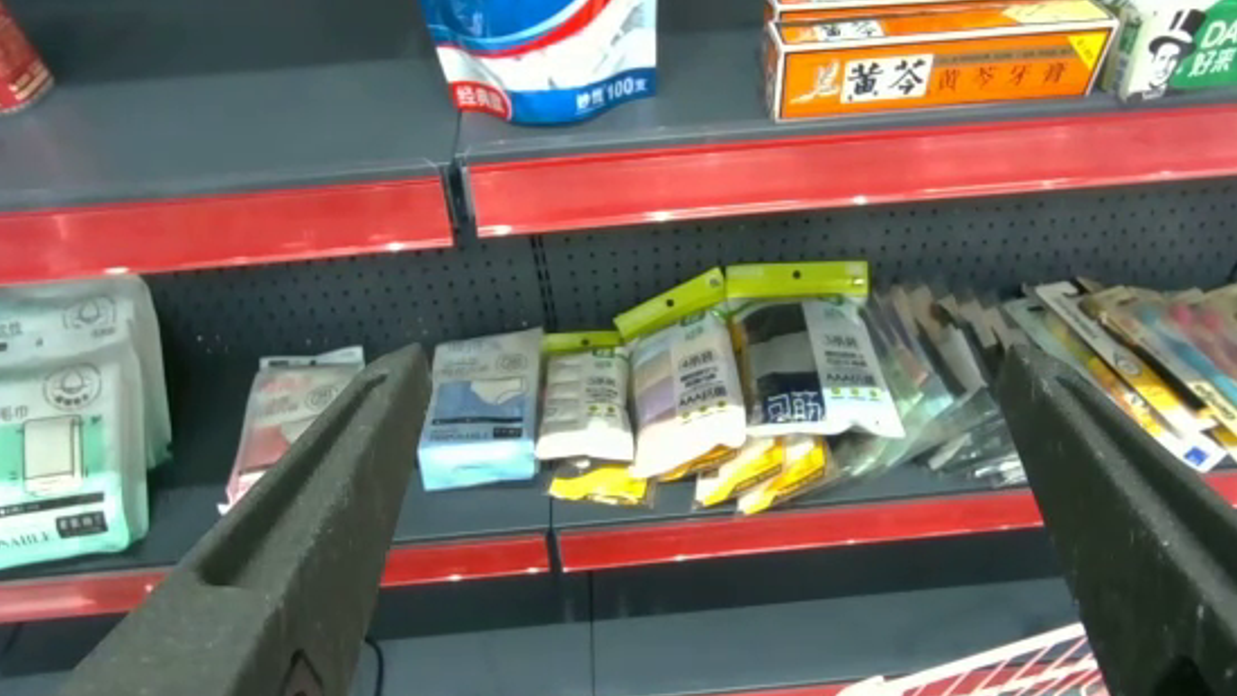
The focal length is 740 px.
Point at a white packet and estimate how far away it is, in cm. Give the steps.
Position in the image: (41, 498)
Endpoints: (41, 338), (41, 561)
Size in the image = 561 - 338 = 223 px
True size ≈ 22.9 cm
Depth = focal length × true size / size in the image = 740 × 22.9 / 223 = 76.0 cm
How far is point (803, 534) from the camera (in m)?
0.710
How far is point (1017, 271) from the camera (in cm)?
90.3
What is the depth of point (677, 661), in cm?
103.1
